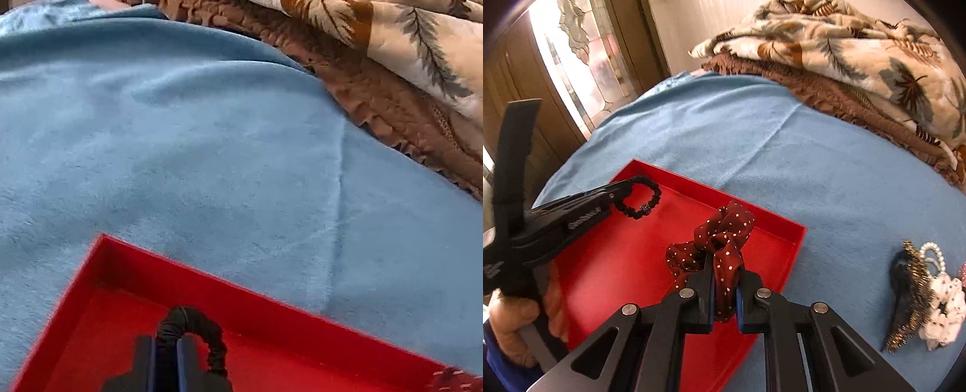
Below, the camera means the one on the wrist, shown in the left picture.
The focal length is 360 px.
From the viewpoint of this photo, the black scrunchie seen at column 200, row 328 is 121 mm away.
From the viewpoint of this photo, pixel column 370, row 346 is 162 mm away.
From the viewpoint of this photo, pixel column 406, row 172 is 397 mm away.
From the viewpoint of this photo, pixel column 362, row 308 is 218 mm away.
From the viewpoint of this photo, pixel column 345, row 56 is 435 mm away.
